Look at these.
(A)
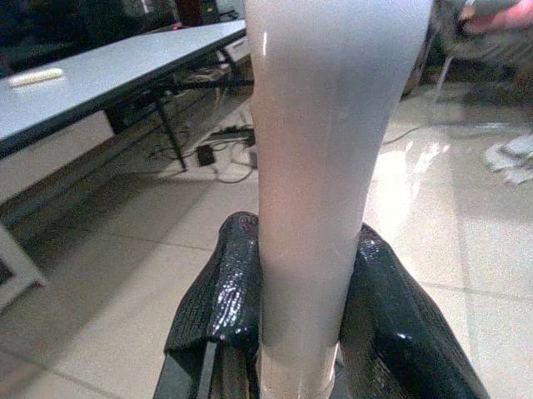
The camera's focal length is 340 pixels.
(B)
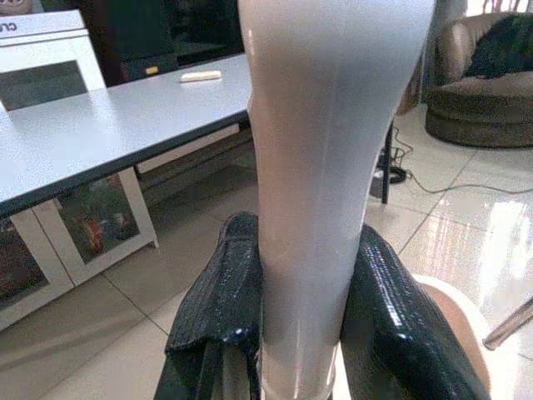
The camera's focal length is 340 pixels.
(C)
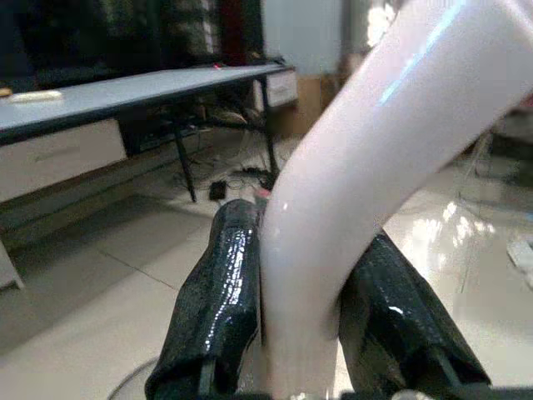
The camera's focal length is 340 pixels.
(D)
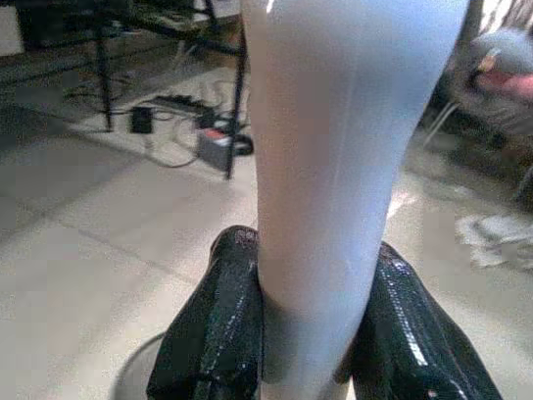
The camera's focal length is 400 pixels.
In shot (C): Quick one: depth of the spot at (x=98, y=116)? 69.9 cm
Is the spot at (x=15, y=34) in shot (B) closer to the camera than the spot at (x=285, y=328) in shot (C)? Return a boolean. false
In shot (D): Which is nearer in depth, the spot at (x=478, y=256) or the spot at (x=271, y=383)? the spot at (x=271, y=383)
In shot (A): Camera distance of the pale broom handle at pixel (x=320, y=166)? 5.6 cm
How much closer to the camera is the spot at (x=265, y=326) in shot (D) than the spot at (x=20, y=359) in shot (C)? 81.3 cm
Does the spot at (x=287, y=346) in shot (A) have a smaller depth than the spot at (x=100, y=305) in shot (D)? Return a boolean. true
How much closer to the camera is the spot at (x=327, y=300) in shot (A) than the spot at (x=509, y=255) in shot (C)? 97.9 cm
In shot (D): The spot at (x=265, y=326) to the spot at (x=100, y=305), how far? 88.9 cm
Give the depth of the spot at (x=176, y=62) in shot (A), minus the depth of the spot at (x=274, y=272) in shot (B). 67.6 cm
